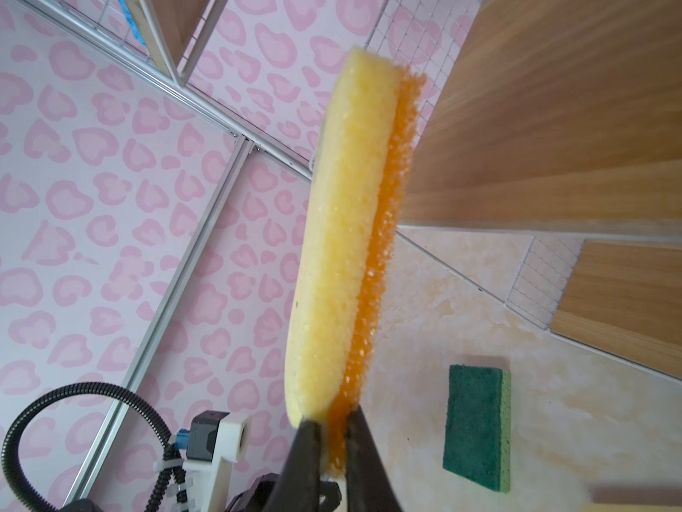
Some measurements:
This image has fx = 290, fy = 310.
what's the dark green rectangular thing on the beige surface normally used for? it's used for scrubbing and cleaning things like dishes.
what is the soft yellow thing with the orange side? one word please sponge
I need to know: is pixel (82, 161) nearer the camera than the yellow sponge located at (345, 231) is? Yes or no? No
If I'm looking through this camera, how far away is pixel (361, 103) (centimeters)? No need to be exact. 8 cm
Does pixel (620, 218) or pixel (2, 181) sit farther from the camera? Pixel (2, 181)
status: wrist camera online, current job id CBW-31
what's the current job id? the current job id is CBW-31.
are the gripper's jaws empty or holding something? holding something
